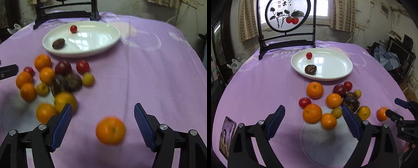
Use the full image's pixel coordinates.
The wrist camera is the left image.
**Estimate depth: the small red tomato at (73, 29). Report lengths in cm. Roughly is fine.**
37

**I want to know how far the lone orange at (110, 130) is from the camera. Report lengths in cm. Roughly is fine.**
14

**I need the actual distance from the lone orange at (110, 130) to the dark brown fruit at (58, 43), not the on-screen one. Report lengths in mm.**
278

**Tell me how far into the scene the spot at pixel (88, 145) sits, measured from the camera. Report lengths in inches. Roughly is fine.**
6

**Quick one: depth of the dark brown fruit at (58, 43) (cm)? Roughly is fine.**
30

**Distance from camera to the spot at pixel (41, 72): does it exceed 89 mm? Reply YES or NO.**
YES

